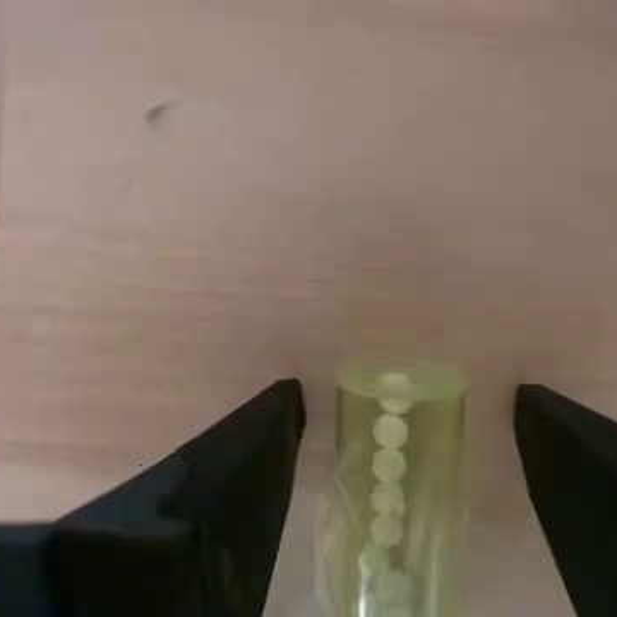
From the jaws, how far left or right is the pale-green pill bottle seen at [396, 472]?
Looks like 0.004 metres to the left.
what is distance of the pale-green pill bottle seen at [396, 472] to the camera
It's about 0.106 metres away.
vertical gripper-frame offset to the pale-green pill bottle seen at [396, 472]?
0.010 metres down relative to the gripper axis.
